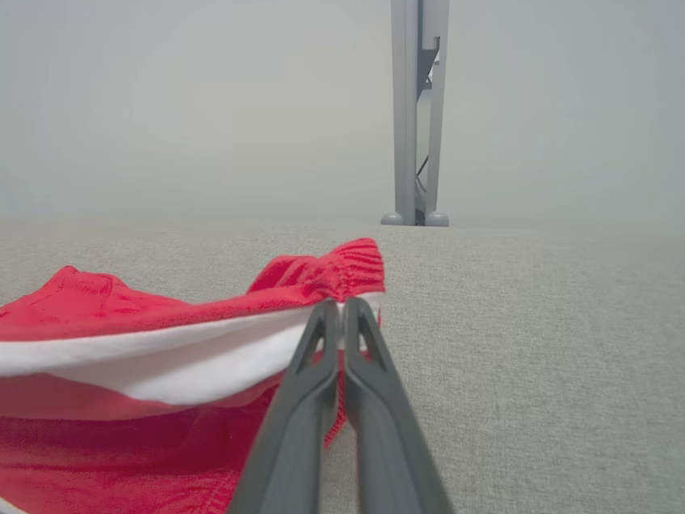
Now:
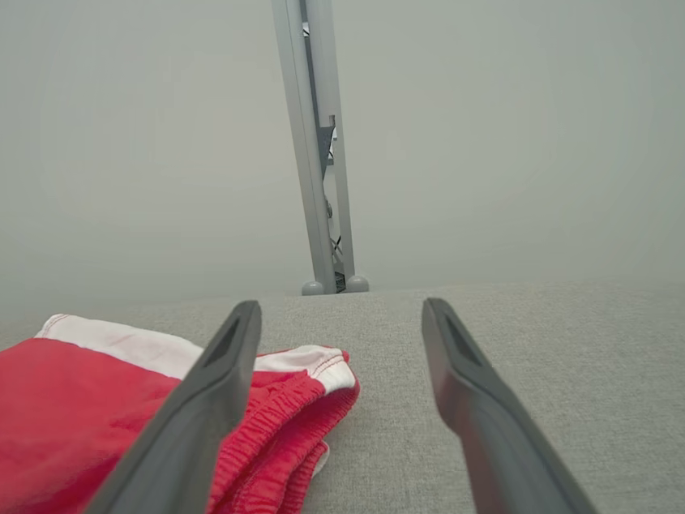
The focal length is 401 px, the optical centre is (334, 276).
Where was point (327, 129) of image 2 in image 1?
[429, 51]
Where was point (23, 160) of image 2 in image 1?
[131, 71]
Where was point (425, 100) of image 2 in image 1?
[543, 25]
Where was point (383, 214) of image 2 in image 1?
[475, 149]
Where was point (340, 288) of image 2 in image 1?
[418, 221]
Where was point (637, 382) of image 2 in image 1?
out of view
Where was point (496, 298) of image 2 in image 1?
[594, 248]
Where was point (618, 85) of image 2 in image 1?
out of view
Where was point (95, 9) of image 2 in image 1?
out of view
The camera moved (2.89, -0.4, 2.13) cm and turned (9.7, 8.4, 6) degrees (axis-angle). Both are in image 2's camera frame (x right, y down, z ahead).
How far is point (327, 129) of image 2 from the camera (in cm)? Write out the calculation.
In image 1: (429, 51)
Lens distortion: small
Without the rotation = (429, 51) rotated by (-9.7, -8.4, -6) degrees = (346, 132)
Shift in x = 346 - 327 = 19 px
Pixels from centre = 346 - 334 = 12 px
Depth = (focal length * move right - pixels from centre * move ahead) / shift = (401 * 2.89 - 12 * 2.13) / 19 = (1158.89 - 25.56) / 19 = 1133.33 / 19 = 59.6 cm
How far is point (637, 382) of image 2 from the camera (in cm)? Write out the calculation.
In image 1: out of view, so can't triangulate
Estimated depth ~ 23.7 cm
